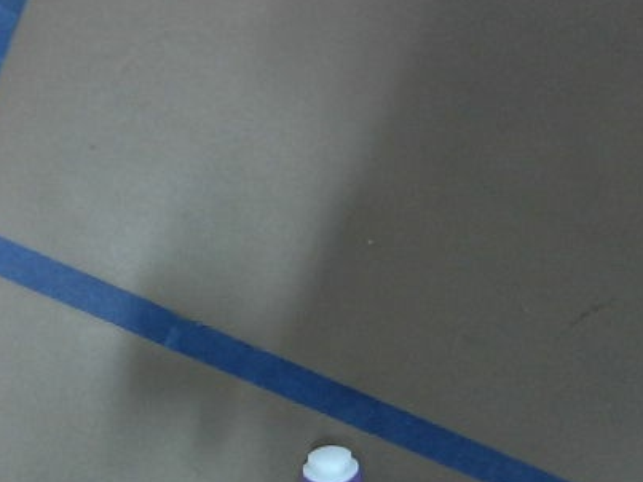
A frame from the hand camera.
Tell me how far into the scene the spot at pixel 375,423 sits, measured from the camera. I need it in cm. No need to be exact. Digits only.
20
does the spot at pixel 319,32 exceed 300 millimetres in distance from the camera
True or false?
False.
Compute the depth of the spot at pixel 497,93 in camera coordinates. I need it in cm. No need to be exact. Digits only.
19
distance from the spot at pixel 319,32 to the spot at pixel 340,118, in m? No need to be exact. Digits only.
0.02
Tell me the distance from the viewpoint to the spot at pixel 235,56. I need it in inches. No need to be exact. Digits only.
7
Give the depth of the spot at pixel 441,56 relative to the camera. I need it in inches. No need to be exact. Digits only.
7
